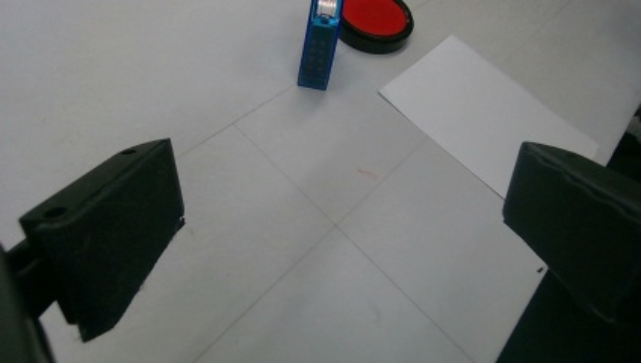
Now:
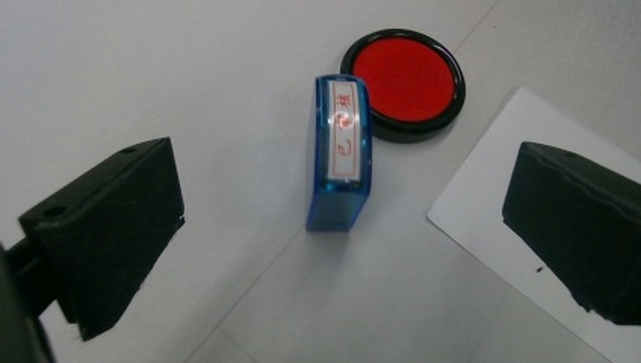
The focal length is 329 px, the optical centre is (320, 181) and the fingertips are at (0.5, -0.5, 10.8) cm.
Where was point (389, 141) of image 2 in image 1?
[359, 50]
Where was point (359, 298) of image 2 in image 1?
[327, 125]
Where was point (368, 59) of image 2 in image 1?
out of view
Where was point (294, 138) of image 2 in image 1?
[295, 37]
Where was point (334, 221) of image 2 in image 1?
[315, 81]
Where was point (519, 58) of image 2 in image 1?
[454, 21]
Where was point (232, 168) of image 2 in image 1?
[251, 46]
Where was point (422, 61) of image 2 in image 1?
[384, 3]
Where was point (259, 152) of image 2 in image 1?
[271, 41]
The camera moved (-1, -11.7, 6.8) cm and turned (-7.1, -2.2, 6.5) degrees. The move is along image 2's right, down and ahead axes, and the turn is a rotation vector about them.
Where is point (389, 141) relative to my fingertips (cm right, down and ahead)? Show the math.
Match in image 1: (359, 50)
Lens distortion: small
With the camera's turn undone = (359, 50) rotated by (7.1, 2.2, -6.5) degrees = (356, -5)
Disparity in y = -5 - 141 = -146 px
Pixels from centre = -5 - 181 = -186 px
Depth = (focal length × move down - pixels from centre × move ahead) / disparity = (329 × (-11.7) - (-186) × 6.8) / (-146) = (-3849.3 - (-1264.8)) / (-146) = -2584.5 / (-146) = 17.7 cm
Right of the camera = (x - centre x) × depth / focal length = (389 - 320) × 17.7 / 329 = 3.7 cm
Down from the camera = (y - centre y) × depth / focal length = (141 - 181) × 17.7 / 329 = -2.2 cm
Offset = (right, down, depth) - fingertips = (3.7, -2.2, 17.7) - (0.5, -0.5, 10.8) = (3.2, -1.7, 6.9) cm
Between the fingers? no
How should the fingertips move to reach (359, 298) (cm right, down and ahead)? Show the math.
Match in image 1: (327, 125)
Lens distortion: small
With the camera's turn undone = (327, 125) rotated by (7.1, 2.2, -6.5) degrees = (331, 81)
Disparity in y = 81 - 298 = -217 px
Pixels from centre = 81 - 181 = -100 px
Depth = (focal length × move down - pixels from centre × move ahead) / disparity = (329 × (-11.7) - (-100) × 6.8) / (-217) = (-3849.3 - (-680)) / (-217) = -3169.3 / (-217) = 14.6 cm
Right of the camera = (x - centre x) × depth / focal length = (359 - 320) × 14.6 / 329 = 1.7 cm
Down from the camera = (y - centre y) × depth / focal length = (298 - 181) × 14.6 / 329 = 5.2 cm
Offset = (right, down, depth) - fingertips = (1.7, 5.2, 14.6) - (0.5, -0.5, 10.8) = (1.2, 5.7, 3.8) cm
Between the fingers? no
